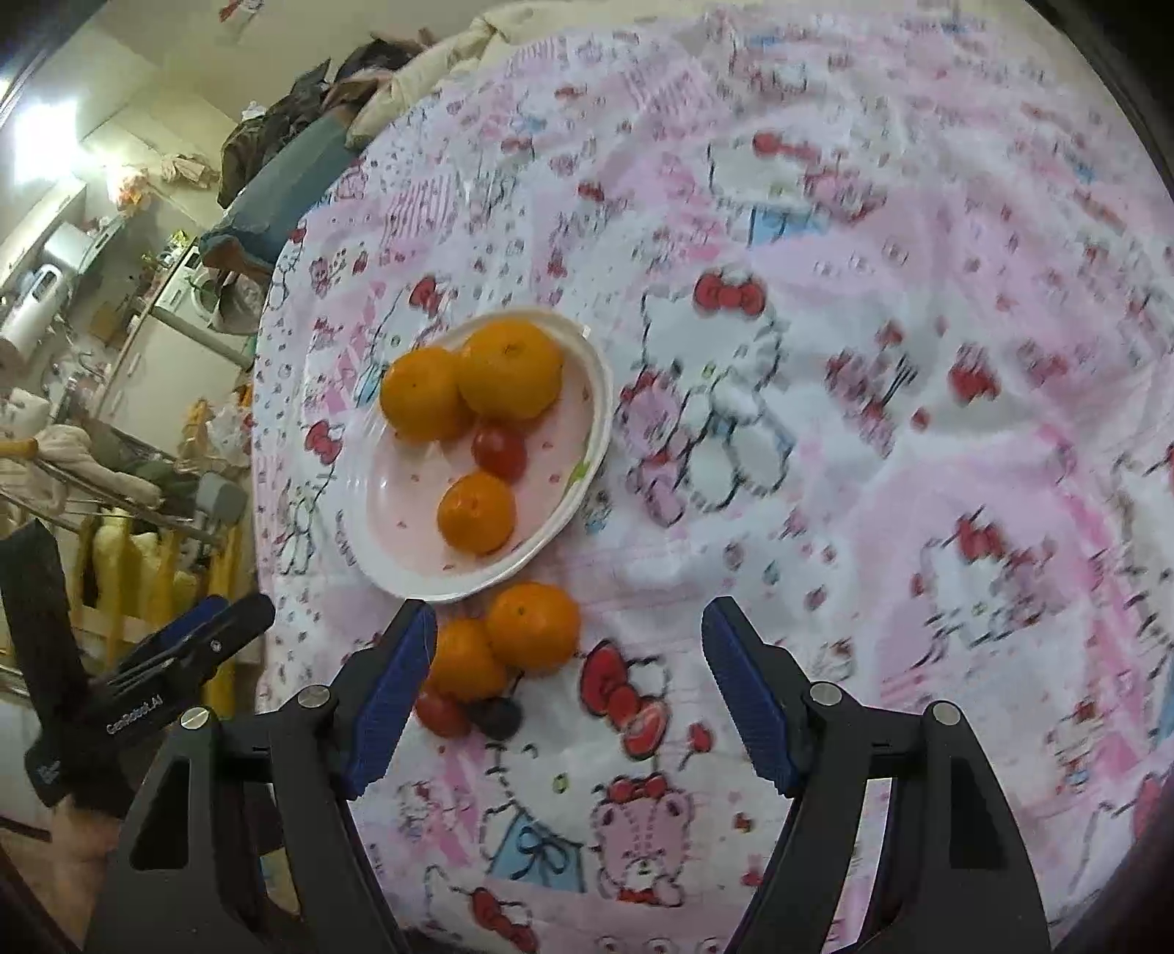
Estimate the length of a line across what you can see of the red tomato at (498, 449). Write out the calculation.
Actual size ≈ 3.4 cm
Opposite edges: (473, 436), (526, 463)
Apparent size = √((526 - 473)² + (463 - 436)²) = 59 px
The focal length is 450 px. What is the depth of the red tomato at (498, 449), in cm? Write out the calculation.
Distance from the camera = focal length × actual size / apparent size = 450 × 3.4 / 59 = 25.9 cm
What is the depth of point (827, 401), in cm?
18.3
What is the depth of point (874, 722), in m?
0.063
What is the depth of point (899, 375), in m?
0.170
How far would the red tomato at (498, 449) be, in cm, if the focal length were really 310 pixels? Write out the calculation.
Distance from the camera = focal length × actual size / apparent size = 310 × 3.4 / 59 = 17.9 cm
